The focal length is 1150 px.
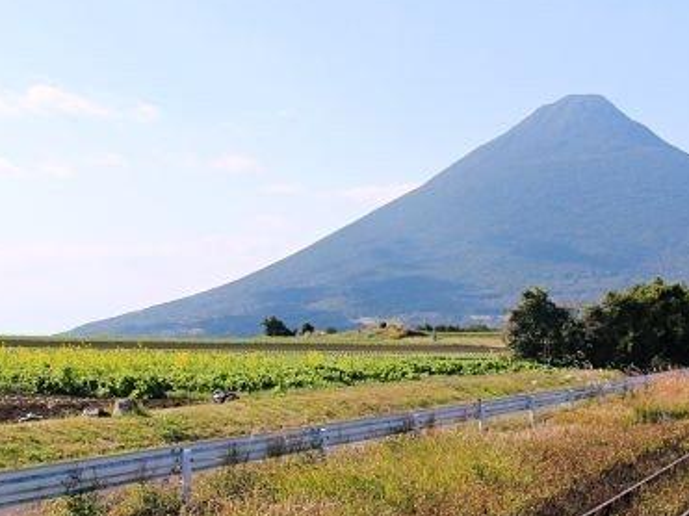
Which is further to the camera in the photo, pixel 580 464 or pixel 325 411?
pixel 325 411

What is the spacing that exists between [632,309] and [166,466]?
4224 centimetres

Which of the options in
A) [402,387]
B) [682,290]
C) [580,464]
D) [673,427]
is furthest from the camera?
[682,290]

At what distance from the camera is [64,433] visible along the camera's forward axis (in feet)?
69.3

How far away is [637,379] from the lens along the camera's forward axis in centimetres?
3383

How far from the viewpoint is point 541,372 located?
4686 centimetres

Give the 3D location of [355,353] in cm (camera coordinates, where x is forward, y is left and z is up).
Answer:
(6117, -63, -511)

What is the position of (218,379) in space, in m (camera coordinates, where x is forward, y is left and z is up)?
(35.13, 3.77, -3.69)

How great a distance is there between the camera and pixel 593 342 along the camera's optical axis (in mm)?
53320

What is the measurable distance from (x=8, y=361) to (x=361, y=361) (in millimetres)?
14517

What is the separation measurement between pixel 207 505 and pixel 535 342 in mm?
43388

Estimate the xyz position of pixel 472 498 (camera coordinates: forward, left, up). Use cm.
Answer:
(1388, -157, -295)

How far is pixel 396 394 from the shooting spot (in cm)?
3402

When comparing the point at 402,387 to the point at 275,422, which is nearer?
the point at 275,422

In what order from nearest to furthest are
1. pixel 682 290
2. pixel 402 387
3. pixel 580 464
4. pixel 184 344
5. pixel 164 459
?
pixel 164 459
pixel 580 464
pixel 402 387
pixel 682 290
pixel 184 344

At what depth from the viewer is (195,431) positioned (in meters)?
22.8

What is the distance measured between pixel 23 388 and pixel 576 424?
741 inches

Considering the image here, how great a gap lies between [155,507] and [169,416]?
39.2 ft

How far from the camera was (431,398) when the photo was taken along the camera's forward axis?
33716 millimetres

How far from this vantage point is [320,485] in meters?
13.7

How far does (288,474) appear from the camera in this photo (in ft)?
46.7

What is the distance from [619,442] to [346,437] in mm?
5934

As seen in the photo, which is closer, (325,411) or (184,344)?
(325,411)
